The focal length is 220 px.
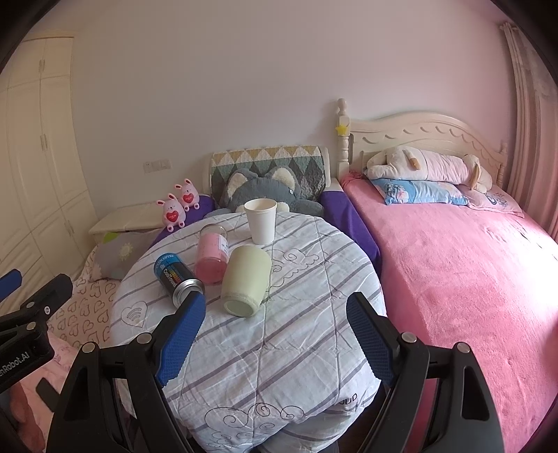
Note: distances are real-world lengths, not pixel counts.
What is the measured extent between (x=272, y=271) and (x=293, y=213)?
255 mm

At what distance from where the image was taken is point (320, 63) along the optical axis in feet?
3.191

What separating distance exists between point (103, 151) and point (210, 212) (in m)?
1.299

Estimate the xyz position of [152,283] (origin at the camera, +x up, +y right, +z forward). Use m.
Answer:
(-0.096, -0.267, 0.408)

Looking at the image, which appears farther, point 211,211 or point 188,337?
point 211,211

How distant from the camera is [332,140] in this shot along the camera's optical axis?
49.28 inches

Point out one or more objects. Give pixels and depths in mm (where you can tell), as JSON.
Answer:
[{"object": "pale green cup", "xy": [246, 282], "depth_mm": 326}, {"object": "white paper cup", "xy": [262, 221], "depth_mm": 474}, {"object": "round cloth-covered table", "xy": [296, 348], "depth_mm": 276}, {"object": "pink glass jar", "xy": [212, 256]}, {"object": "pink bed", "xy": [471, 279]}]

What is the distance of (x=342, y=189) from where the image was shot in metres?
1.240

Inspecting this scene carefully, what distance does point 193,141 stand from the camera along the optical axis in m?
1.298

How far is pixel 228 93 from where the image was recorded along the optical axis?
44.09 inches

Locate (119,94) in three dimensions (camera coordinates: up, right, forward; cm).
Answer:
(112.9, -121.5, 105.6)

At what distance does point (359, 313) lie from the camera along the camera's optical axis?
0.315ft

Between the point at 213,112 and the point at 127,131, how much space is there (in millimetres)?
763

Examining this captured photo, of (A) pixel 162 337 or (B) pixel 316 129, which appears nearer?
(A) pixel 162 337

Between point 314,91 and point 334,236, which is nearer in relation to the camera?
point 334,236

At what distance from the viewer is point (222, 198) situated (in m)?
1.190

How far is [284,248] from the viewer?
488mm

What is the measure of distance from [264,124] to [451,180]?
129.0cm
